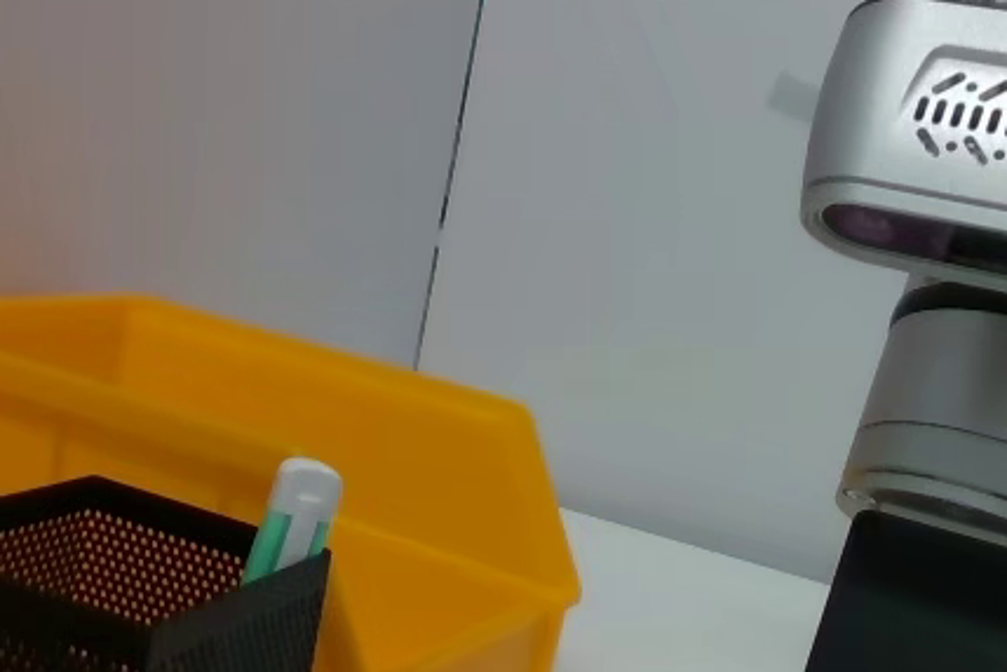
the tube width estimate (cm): 1.5
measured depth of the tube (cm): 33.0
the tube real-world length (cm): 2.6
